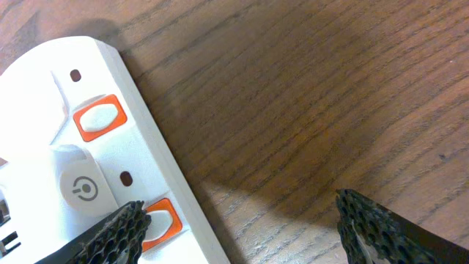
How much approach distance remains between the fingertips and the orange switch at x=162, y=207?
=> That'd be 0.3 inches.
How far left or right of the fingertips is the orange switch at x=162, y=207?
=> Estimate: 1.2 inches left.
